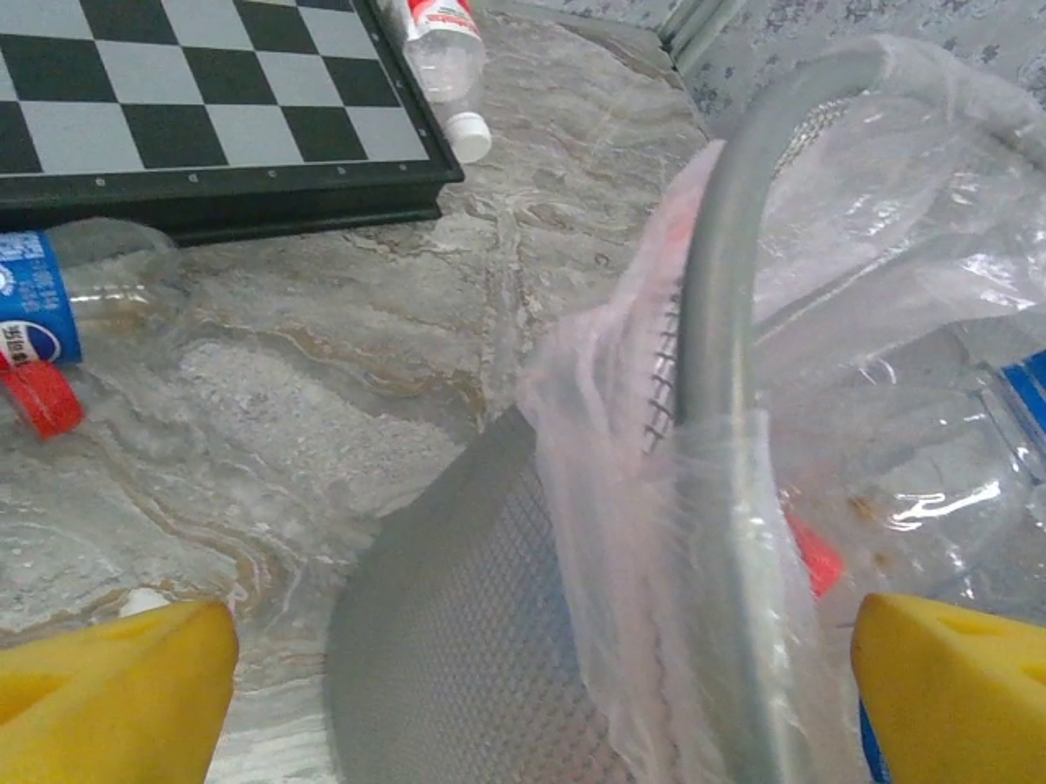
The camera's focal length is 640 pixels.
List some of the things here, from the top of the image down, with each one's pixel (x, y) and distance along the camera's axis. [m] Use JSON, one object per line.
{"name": "clear plastic bottle", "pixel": [442, 43], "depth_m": 0.429}
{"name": "black white chessboard", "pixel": [195, 120], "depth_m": 0.329}
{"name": "clear plastic bottle", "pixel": [67, 291], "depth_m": 0.257}

